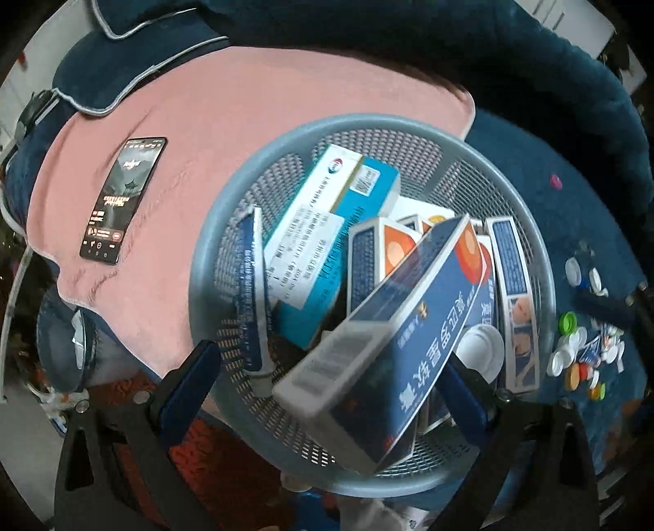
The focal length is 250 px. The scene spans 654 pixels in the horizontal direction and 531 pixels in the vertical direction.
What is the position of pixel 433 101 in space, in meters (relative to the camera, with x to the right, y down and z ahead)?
(0.176, -0.280, 0.314)

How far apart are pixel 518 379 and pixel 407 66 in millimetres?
525

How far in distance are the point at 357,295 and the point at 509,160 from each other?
39.1cm

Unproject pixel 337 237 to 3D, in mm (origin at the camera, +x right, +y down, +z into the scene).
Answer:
(6, -20, 142)

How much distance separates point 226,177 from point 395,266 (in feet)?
0.628

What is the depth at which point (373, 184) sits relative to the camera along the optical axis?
0.148 meters

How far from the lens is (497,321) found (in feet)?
0.454

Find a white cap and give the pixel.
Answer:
(480, 343)

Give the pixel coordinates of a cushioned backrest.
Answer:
[491,49]

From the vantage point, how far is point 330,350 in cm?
7.5

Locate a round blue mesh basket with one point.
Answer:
(409, 135)

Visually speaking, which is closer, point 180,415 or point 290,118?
point 180,415

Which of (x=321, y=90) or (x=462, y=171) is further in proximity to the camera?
(x=321, y=90)

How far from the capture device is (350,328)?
0.081 m

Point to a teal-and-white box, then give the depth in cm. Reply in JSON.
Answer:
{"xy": [311, 241], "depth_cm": 14.4}

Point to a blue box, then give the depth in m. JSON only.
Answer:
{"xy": [393, 323], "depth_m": 0.073}

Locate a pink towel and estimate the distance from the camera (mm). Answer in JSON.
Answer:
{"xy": [286, 94], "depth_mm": 266}

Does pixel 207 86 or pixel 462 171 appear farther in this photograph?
pixel 207 86

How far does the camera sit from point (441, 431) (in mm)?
141

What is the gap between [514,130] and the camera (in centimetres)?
33.7

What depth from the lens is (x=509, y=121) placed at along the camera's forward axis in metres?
0.344

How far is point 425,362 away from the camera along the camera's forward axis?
0.079 meters
